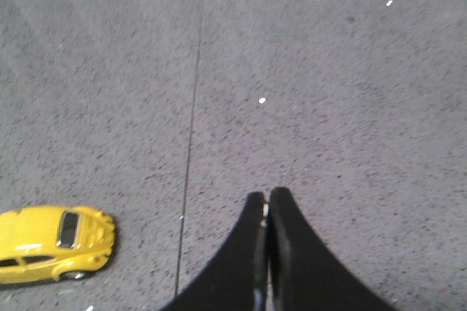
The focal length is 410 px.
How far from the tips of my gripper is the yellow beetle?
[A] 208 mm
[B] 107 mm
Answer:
[A]
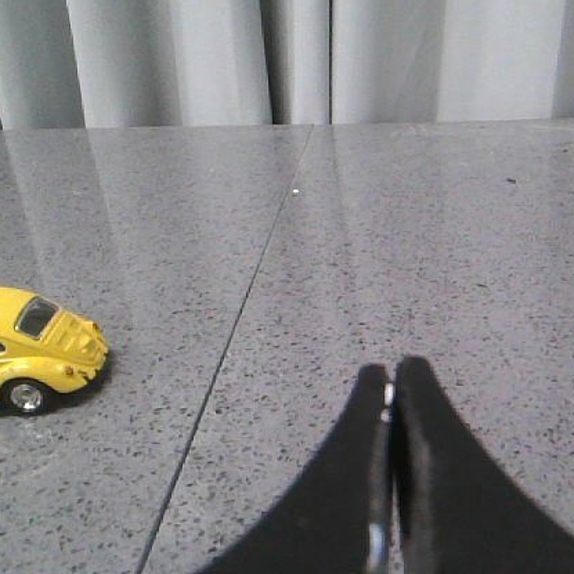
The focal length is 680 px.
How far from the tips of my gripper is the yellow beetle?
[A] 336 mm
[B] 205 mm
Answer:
[B]
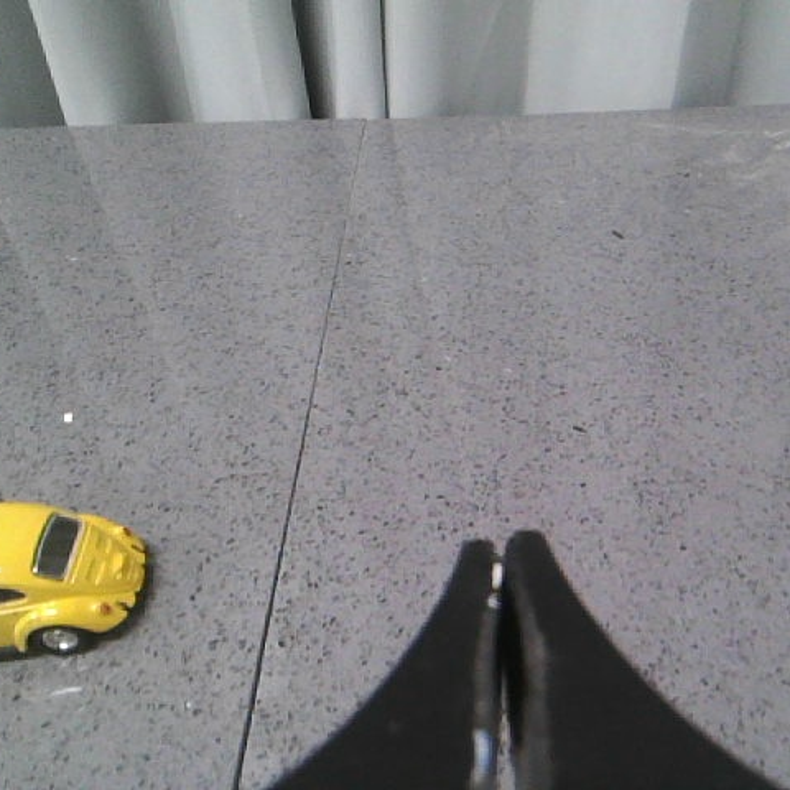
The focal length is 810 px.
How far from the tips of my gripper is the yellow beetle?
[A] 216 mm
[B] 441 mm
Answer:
[A]
